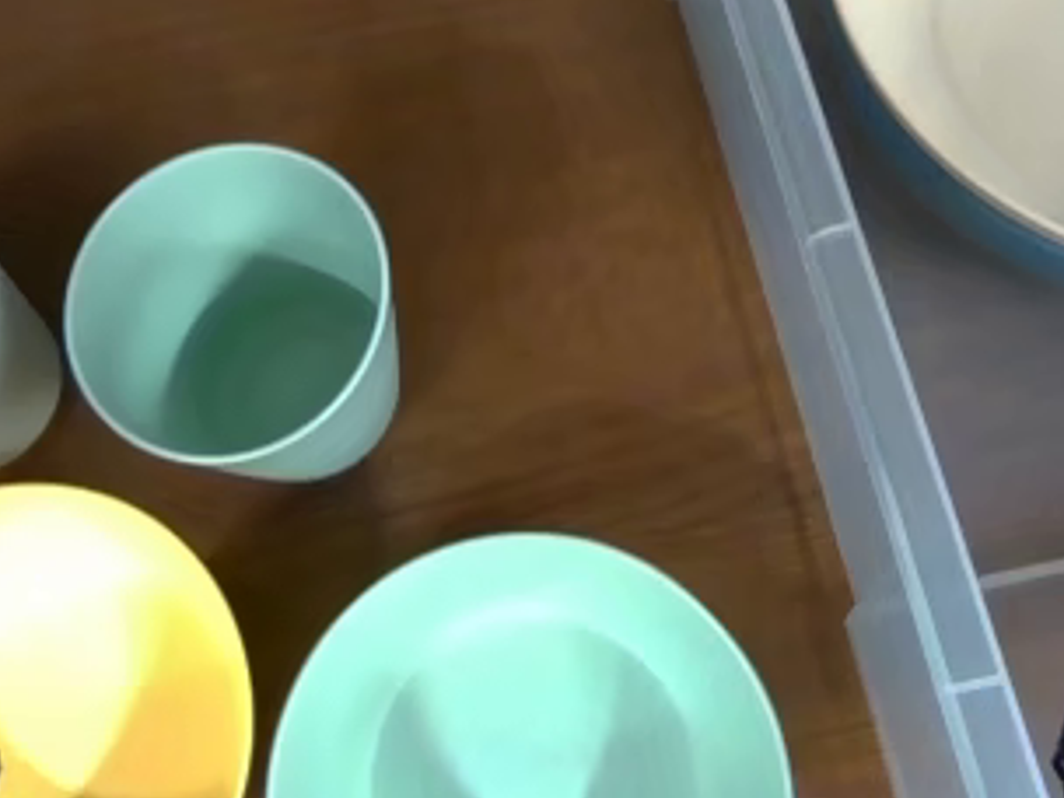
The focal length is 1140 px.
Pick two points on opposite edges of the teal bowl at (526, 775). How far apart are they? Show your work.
Actual size ≈ 11.9 cm
Opposite edges: (278, 736), (778, 736)
Apparent size = 778 - 278 = 500 px
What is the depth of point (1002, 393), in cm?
33.2
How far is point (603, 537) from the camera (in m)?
0.324
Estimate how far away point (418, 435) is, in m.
0.336
